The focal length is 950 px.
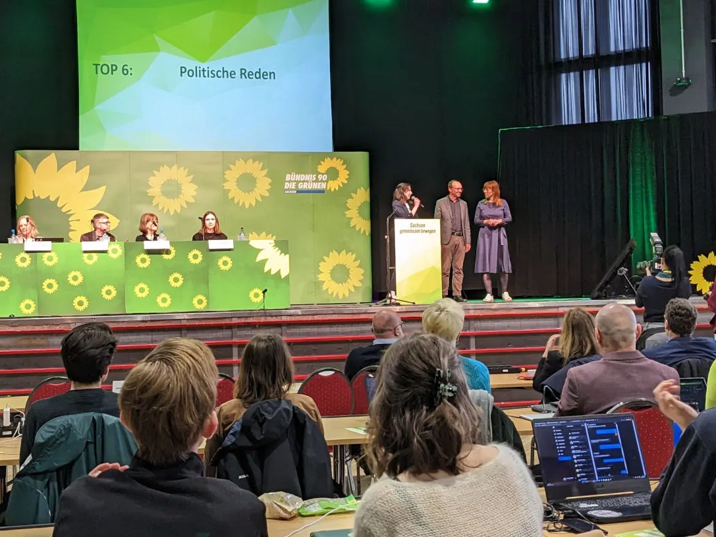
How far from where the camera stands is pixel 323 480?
3268mm

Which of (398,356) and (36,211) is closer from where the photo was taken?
(398,356)

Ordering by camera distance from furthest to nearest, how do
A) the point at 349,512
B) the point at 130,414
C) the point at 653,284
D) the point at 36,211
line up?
the point at 36,211, the point at 653,284, the point at 349,512, the point at 130,414

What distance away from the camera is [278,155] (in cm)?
1172

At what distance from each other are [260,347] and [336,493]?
0.64 m

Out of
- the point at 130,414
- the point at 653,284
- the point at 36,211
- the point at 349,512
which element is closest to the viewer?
the point at 130,414

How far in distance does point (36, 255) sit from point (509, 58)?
24.4ft

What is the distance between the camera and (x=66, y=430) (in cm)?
277

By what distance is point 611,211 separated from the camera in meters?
12.3

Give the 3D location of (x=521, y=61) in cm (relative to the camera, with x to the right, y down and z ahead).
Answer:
(221, -281, 1302)

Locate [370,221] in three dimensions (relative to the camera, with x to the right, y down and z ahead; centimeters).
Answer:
(15, -61, 1230)

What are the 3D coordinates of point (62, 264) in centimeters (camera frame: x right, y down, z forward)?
(-258, -3, 814)

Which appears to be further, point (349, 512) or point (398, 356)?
point (349, 512)

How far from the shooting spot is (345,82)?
12470mm

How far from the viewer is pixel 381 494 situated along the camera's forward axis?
1720 mm

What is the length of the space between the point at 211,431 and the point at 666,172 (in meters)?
10.7

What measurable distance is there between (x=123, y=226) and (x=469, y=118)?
4899 mm

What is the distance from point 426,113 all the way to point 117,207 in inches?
171

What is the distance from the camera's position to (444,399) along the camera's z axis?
1851 mm

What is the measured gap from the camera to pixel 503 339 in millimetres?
8641

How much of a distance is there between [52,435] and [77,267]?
18.4ft

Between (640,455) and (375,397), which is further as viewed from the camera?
(640,455)

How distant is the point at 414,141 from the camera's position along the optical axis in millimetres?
12726
